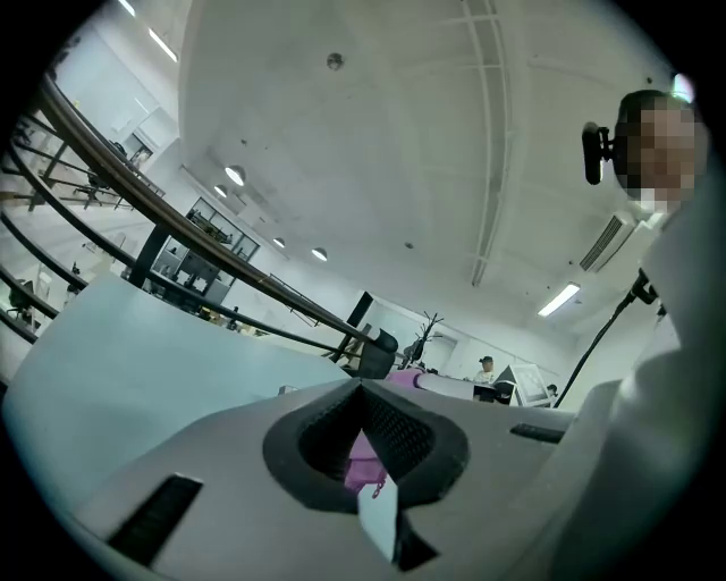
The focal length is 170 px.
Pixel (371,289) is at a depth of 5.07 m.
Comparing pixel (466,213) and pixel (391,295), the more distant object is pixel (391,295).
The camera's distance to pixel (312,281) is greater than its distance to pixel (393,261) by 1.17 m.
